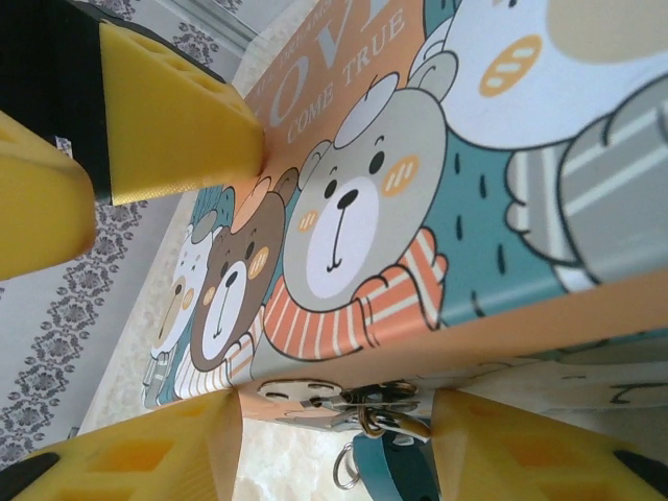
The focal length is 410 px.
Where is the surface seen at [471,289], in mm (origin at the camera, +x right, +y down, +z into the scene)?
(15, 4, 46)

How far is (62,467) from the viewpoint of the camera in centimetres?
6.0

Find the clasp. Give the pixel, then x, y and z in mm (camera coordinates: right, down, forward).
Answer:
(334, 395), at (0, 28, 82)

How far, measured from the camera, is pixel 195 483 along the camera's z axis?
64mm

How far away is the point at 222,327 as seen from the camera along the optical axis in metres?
0.101

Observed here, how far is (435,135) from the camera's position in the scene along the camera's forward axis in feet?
0.201

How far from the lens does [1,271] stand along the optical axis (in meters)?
0.061

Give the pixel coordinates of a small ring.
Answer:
(342, 472)

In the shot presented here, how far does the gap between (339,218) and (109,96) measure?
9.8 centimetres

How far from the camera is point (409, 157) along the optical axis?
0.065 meters

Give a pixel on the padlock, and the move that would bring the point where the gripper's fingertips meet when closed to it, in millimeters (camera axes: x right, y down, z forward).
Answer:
[395,464], offset (16, 22, 19)

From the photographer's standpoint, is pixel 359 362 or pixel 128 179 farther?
pixel 128 179

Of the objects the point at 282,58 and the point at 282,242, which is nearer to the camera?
the point at 282,242

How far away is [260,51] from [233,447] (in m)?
0.583

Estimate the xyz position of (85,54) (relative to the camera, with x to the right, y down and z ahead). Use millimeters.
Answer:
(-75, -60, 123)

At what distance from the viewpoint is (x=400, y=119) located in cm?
7.1

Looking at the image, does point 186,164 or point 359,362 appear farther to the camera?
point 186,164

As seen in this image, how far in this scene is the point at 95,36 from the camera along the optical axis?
11.9 cm

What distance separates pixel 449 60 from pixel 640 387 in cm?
6.7
